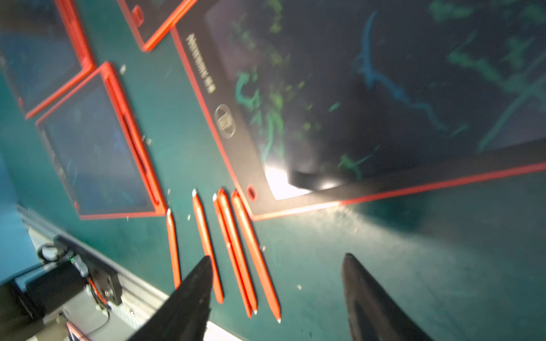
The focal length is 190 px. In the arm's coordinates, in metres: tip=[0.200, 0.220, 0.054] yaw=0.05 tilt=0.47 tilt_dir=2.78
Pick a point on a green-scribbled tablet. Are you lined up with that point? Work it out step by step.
Green-scribbled tablet: at (384, 88)
Where the gripper would land: (302, 219)
Gap right in the picture ≈ 0.039 m
Gap up in the picture ≈ 0.080 m
Picture right, in the arm's axes = (cos(yaw), sin(yaw)) = (cos(0.05), sin(0.05)) = (0.999, 0.050)
Picture up, in the arm's axes = (-sin(yaw), cos(yaw)) = (-0.050, 0.999)
Move = gap right × picture right + gap up × picture up = 0.039 × (0.999, 0.050) + 0.080 × (-0.050, 0.999) = (0.035, 0.082) m
Goal = tip + move = (0.200, 0.220) + (0.035, 0.082) = (0.235, 0.302) m
Length of the move = √(0.035² + 0.082²) = 0.089 m
Lined up (within 0.02 m)? 0.089 ≥ 0.02, so no
